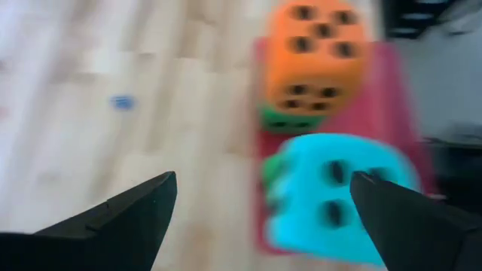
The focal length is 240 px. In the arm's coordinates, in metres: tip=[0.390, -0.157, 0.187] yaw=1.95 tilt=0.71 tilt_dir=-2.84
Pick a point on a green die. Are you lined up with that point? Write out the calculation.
Green die: pixel (275, 120)
Spot straight below the gripper: (241, 210)
Offset right in the image ≈ 0.036 m
Offset up in the image ≈ 0.096 m
Image right, in the arm's axes = (cos(yaw), sin(yaw)) = (cos(1.95), sin(1.95)) = (-0.370, 0.929)
Image up, in the arm's axes = (-sin(yaw), cos(yaw)) = (-0.929, -0.370)
Move = offset right · image right + offset up · image up = 0.036 · (-0.370, 0.929) + 0.096 · (-0.929, -0.370) = (-0.103, -0.002) m
Goal = tip + move = (0.390, -0.157) + (-0.103, -0.002) = (0.287, -0.159) m
Distance to move = √((-0.103)² + (-0.002)²) = 0.103 m
Lined up (within 0.02 m)? 0.103 ≥ 0.02, so no
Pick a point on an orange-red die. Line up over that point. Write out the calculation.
Orange-red die: pixel (316, 55)
Spot straight below the gripper: (241, 210)
Offset right in the image ≈ 0.048 m
Offset up in the image ≈ 0.102 m
Image right, in the arm's axes = (cos(yaw), sin(yaw)) = (cos(1.95), sin(1.95)) = (-0.370, 0.929)
Image up, in the arm's axes = (-sin(yaw), cos(yaw)) = (-0.929, -0.370)
Move = offset right · image right + offset up · image up = 0.048 · (-0.370, 0.929) + 0.102 · (-0.929, -0.370) = (-0.113, 0.007) m
Goal = tip + move = (0.390, -0.157) + (-0.113, 0.007) = (0.277, -0.150) m
Distance to move = √((-0.113)² + 0.007²) = 0.113 m
Lined up already (within 0.02 m)? 0.113 ≥ 0.02, so no
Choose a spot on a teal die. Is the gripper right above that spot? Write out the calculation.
Teal die: pixel (340, 197)
Spot straight below the gripper: (241, 210)
Offset right in the image ≈ 0.051 m
Offset up in the image ≈ -0.003 m
Image right, in the arm's axes = (cos(yaw), sin(yaw)) = (cos(1.95), sin(1.95)) = (-0.370, 0.929)
Image up, in the arm's axes = (-sin(yaw), cos(yaw)) = (-0.929, -0.370)
Move = offset right · image right + offset up · image up = 0.051 · (-0.370, 0.929) + (-0.003) · (-0.929, -0.370) = (-0.016, 0.048) m
Goal = tip + move = (0.390, -0.157) + (-0.016, 0.048) = (0.374, -0.109) m
Distance to move = √((-0.016)² + 0.048²) = 0.051 m
Lined up (within 0.02 m)? 0.051 ≥ 0.02, so no
